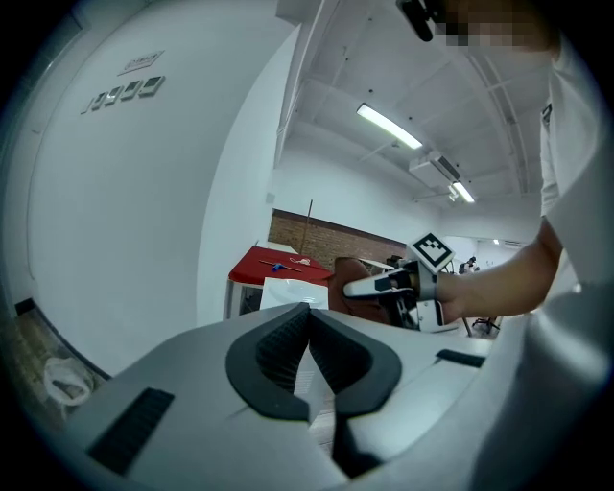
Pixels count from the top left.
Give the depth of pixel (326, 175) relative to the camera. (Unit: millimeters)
about 2835 mm
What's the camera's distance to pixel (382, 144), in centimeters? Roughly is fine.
about 239 cm
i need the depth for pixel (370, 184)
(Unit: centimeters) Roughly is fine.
about 308 cm
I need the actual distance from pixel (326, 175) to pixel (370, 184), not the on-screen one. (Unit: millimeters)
about 1098 mm
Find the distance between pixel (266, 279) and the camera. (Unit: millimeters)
about 525 mm
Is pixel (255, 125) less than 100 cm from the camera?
yes
